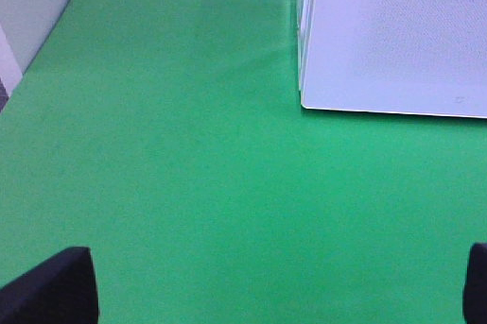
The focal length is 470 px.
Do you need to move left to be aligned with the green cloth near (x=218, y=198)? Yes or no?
yes
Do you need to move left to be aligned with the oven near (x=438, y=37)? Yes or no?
no
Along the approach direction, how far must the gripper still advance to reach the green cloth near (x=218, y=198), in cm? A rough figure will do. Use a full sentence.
The approach depth from the fingertips to the green cloth near (x=218, y=198) is about 28 cm.
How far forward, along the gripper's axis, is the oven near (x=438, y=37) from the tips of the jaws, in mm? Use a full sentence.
The remaining forward travel before the fingers are even with the oven near (x=438, y=37) is 337 mm.
